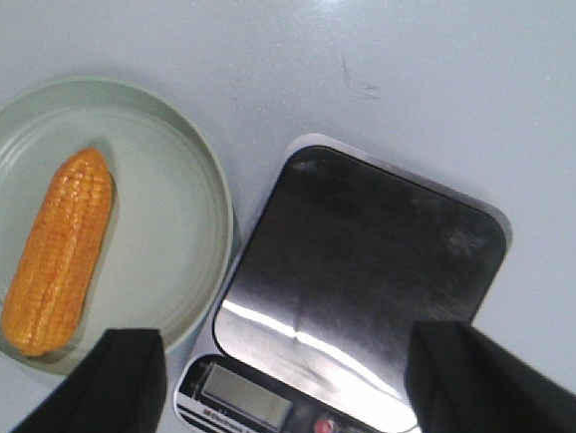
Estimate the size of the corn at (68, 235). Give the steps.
Physical span ≈ 13.2 cm
Edge pixels: (26, 354), (99, 151)
Span in pixels = √((99 - 26)² + (354 - 151)²) = 216 px
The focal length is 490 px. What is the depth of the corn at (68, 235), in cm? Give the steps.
Depth = focal length · physical span / span in pixels = 490 · 13.2 / 216 = 29.9 cm
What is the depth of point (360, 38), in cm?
32.7
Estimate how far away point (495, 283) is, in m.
0.314
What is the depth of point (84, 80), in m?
0.318
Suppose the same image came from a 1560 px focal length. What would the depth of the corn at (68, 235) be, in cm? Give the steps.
Depth = focal length · physical span / span in pixels = 1560 · 13.2 / 216 = 95.3 cm
